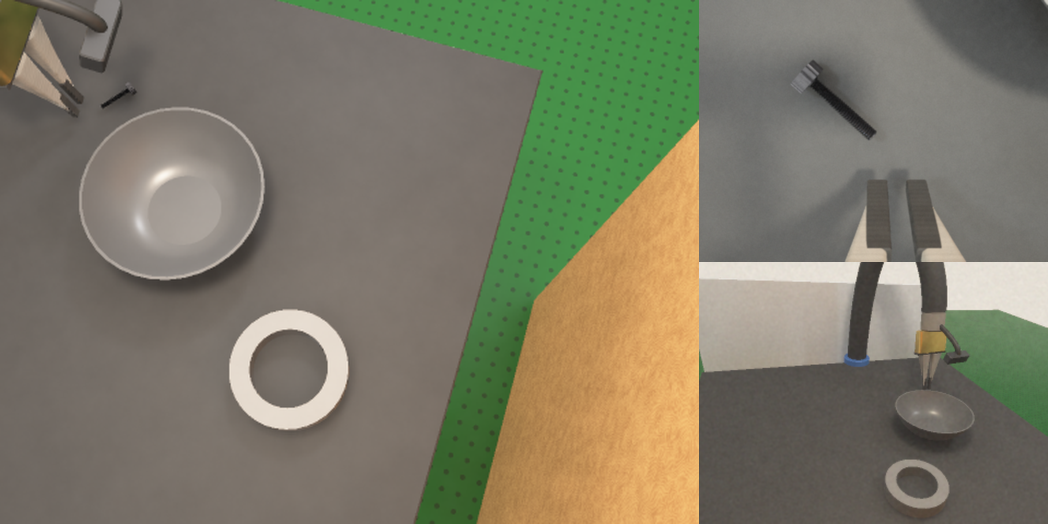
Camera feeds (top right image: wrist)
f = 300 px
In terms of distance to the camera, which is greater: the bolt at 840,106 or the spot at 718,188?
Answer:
The spot at 718,188
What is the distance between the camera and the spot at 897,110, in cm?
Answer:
13.9 cm
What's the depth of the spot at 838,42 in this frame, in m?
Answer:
0.129 m
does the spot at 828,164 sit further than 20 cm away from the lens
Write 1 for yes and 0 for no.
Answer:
0
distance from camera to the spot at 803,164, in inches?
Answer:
5.8 in
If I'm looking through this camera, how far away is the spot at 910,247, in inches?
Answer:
6.5 in
